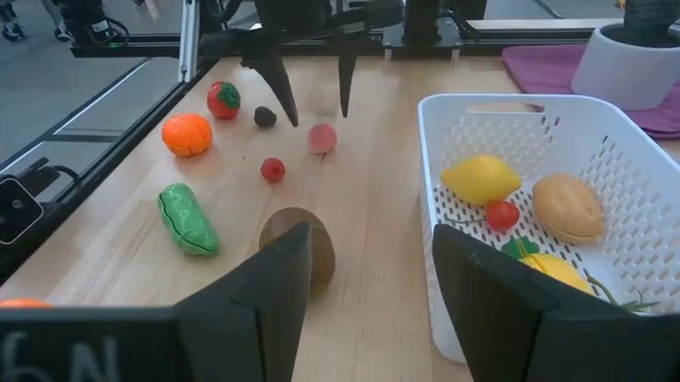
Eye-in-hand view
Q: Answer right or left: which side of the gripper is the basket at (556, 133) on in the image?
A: right
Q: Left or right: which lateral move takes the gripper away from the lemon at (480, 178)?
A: left
